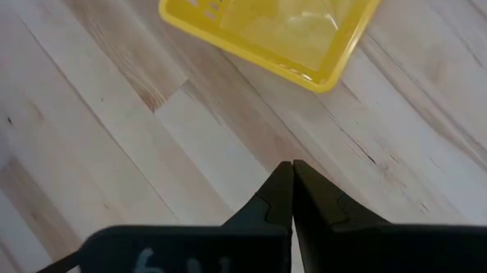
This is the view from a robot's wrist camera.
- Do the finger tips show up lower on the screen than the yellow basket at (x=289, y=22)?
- yep
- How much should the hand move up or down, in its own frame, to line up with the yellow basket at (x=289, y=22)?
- up: 5.9 centimeters
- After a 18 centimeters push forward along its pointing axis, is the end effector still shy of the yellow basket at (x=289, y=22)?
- nope
